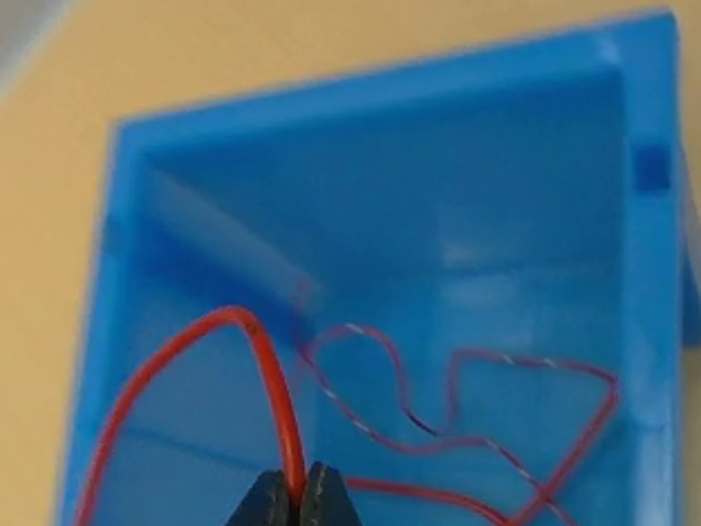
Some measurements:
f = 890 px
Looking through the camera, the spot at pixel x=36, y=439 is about 37.9 centimetres away.
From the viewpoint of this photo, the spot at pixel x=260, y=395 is 28.7 centimetres away.
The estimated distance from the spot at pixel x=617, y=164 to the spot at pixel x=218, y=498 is 14.6 centimetres.
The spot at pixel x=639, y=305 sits 17.3 centimetres from the camera.
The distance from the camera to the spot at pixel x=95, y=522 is 21.4 centimetres.
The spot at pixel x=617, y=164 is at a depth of 22.9 centimetres.
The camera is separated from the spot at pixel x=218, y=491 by 26.0 centimetres.
